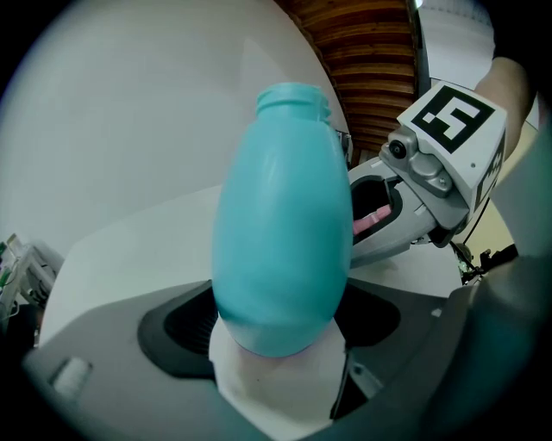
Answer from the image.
* **real distance point x=232, y=113 to point x=199, y=218:** 103.0 cm
* **real distance point x=162, y=232 to point x=177, y=127:** 88.1 cm
* **real distance point x=343, y=119 to point x=335, y=232:** 293.7 cm
* **point x=217, y=167 or point x=162, y=232 farther away:** point x=217, y=167
* **point x=177, y=127 z distance from camera:** 63.3 cm
* **point x=343, y=119 distance from viewpoint:** 192.7 cm
* **point x=232, y=113 depth from viewpoint:** 82.8 cm
